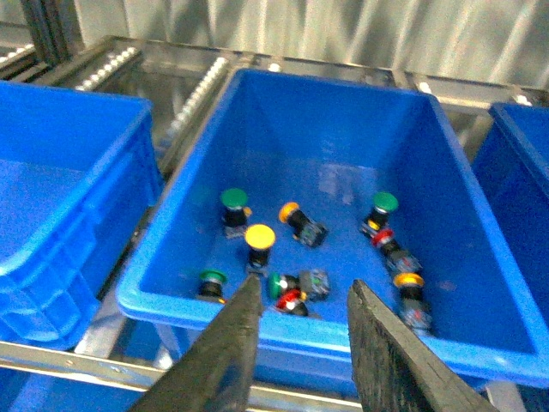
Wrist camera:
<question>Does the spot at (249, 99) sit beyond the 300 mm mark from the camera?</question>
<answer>Yes.</answer>
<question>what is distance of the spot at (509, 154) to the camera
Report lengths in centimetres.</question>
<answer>53.8 cm.</answer>
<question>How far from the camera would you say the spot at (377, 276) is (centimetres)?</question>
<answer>49.4 cm.</answer>
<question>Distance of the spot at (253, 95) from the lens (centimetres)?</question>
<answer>63.8 cm.</answer>
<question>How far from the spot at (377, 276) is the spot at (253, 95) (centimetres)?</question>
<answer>39.0 cm.</answer>
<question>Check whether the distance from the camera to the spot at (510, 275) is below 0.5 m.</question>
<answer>Yes.</answer>
